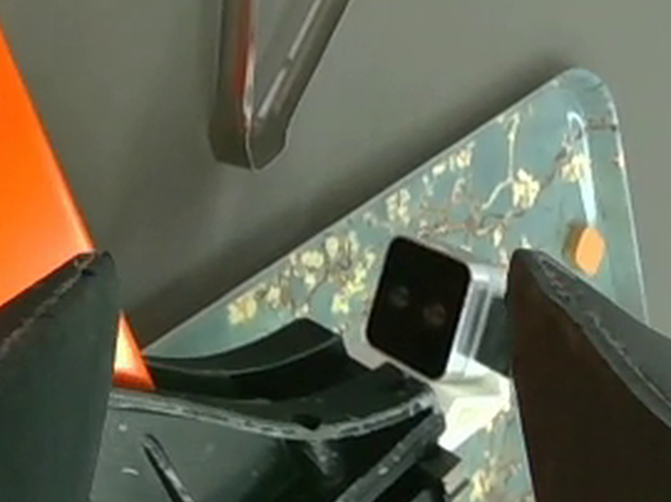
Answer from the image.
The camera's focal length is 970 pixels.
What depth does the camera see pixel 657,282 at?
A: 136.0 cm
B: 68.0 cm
B: 68.0 cm
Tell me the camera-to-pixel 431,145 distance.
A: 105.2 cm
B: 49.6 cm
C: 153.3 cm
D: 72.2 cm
B: 49.6 cm
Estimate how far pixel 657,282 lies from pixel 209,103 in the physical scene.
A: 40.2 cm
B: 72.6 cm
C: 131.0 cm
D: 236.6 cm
A: 40.2 cm
